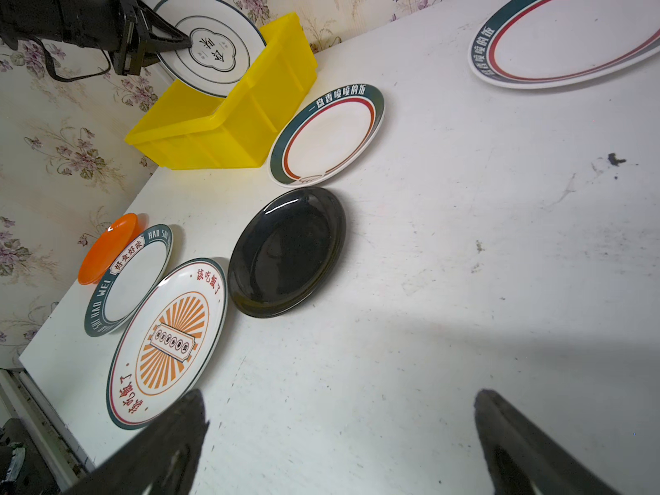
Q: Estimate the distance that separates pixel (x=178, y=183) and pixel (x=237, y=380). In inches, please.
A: 18.2
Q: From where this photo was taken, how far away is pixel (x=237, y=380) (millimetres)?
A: 262
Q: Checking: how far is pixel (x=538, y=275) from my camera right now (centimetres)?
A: 18.3
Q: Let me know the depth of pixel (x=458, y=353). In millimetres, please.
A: 184
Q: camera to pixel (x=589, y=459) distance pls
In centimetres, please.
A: 13.4
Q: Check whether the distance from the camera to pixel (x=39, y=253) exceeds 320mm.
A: yes
